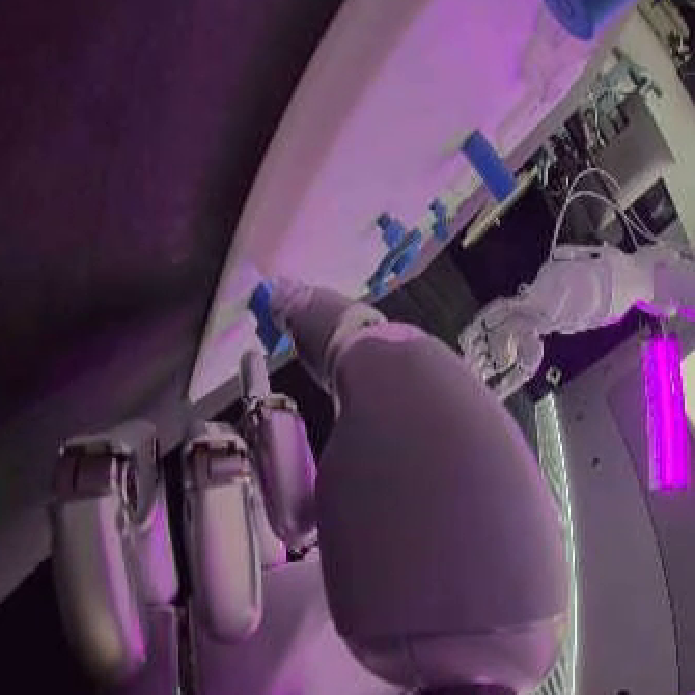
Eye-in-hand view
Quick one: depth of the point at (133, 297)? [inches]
Somewhere near 3.3 inches.
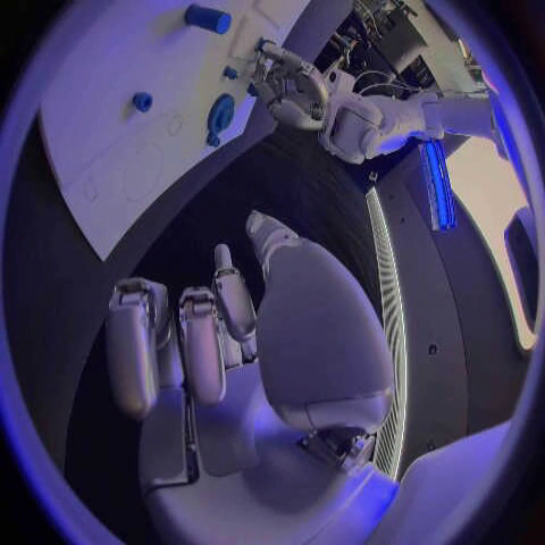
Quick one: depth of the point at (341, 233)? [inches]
Somewhere near 55.3 inches.
